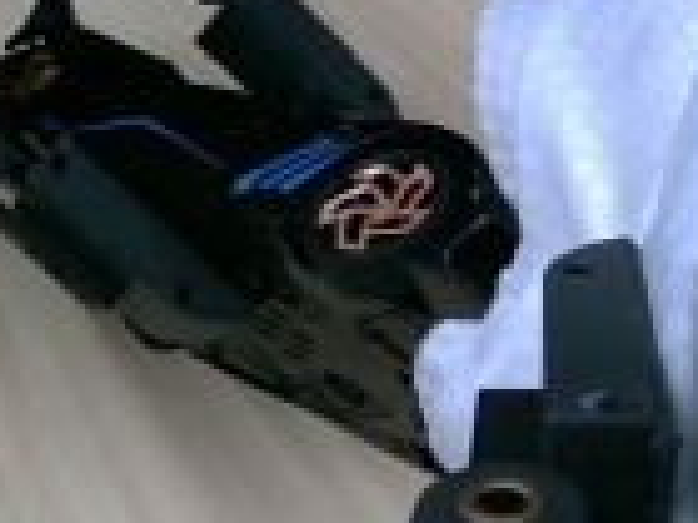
How far away does point (371, 266) sit from the point where this was shot?
A. 27.7 centimeters
B. 14.8 centimeters
C. 51.7 centimeters
Answer:
B.
What's the spatial distance between point (316, 445) and point (77, 386)?
A. 35.8 centimeters
B. 11.1 centimeters
C. 19.9 centimeters
D. 6.2 centimeters
Answer:
D.
how far away is point (87, 430) from the camera in this shot
A. 172.9 centimeters
B. 45.2 centimeters
C. 23.1 centimeters
D. 88.4 centimeters
Answer:
C.
Find the depth of point (42, 246).
A. 32.1 centimeters
B. 18.3 centimeters
Answer:
B.
How far away from the viewer does point (251, 391) sit?
A. 45.0 centimeters
B. 63.8 centimeters
C. 31.7 centimeters
D. 22.3 centimeters
Answer:
D.
From point (226, 57), how far is point (251, 391)?
A. 32.0 centimeters
B. 11.2 centimeters
C. 6.7 centimeters
D. 19.0 centimeters
Answer:
C.
What is the depth value of point (77, 386)?
A. 24.2 centimeters
B. 43.5 centimeters
C. 78.2 centimeters
D. 13.4 centimeters
Answer:
A.
